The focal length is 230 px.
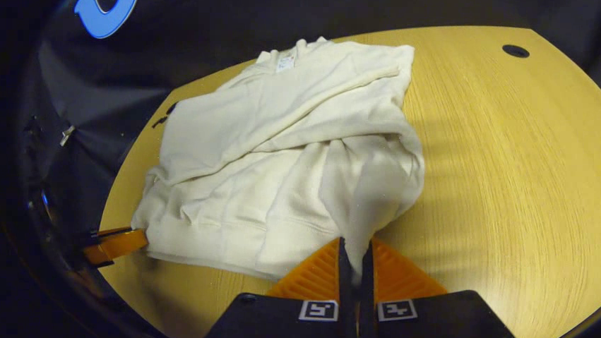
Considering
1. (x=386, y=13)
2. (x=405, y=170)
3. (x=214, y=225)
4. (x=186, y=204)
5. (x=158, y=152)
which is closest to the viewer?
(x=405, y=170)

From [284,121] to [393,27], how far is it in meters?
0.367

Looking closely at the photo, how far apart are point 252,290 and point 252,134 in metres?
0.236

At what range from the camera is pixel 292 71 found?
15.65 inches

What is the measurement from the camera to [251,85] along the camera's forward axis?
0.421m

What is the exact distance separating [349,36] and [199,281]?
602 millimetres

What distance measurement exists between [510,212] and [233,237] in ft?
0.941

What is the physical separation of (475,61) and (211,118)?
0.492 meters

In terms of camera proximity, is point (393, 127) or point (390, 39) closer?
point (393, 127)

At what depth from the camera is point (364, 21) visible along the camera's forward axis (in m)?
0.385

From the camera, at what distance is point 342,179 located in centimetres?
22.0

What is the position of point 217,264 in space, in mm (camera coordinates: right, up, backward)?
(-101, -125, -231)

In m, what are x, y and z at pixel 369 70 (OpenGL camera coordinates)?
(0.097, 0.161, -0.289)

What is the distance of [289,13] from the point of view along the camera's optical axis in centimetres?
38.8

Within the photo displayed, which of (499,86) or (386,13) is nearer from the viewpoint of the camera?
(499,86)

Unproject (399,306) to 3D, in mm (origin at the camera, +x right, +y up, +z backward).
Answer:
(32, -60, -65)

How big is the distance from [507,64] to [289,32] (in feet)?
1.555

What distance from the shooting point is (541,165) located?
0.460 feet

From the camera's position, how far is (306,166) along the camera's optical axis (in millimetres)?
247

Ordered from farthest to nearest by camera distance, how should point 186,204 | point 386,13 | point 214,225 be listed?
point 386,13, point 186,204, point 214,225

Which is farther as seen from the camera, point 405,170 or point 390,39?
point 390,39

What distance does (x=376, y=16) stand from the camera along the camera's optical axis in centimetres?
36.4

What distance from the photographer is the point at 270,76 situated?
16.41 inches
